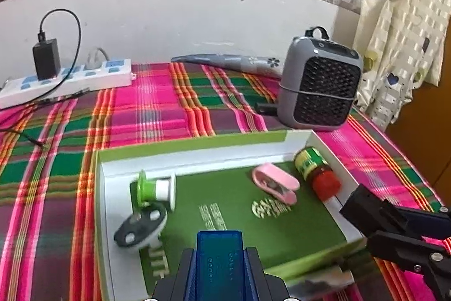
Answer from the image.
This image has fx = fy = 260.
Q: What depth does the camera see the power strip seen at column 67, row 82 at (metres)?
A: The camera's distance to the power strip seen at column 67, row 82 comes out to 0.342 m.
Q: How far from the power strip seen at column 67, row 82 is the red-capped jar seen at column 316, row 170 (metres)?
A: The direct distance between the red-capped jar seen at column 316, row 170 and the power strip seen at column 67, row 82 works out to 0.388 m.
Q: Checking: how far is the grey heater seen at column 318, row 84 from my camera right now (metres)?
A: By my estimate, the grey heater seen at column 318, row 84 is 0.295 m from the camera.
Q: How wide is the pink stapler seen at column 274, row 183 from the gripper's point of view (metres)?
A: The physical width of the pink stapler seen at column 274, row 183 comes out to 0.027 m.
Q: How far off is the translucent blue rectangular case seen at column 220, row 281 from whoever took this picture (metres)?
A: In camera coordinates, the translucent blue rectangular case seen at column 220, row 281 has a depth of 0.107 m.
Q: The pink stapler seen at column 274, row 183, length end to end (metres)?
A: A ruler laid along the pink stapler seen at column 274, row 183 would read about 0.049 m.
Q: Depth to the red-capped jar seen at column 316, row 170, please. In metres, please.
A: Along the camera's viewing axis, the red-capped jar seen at column 316, row 170 is 0.247 m out.
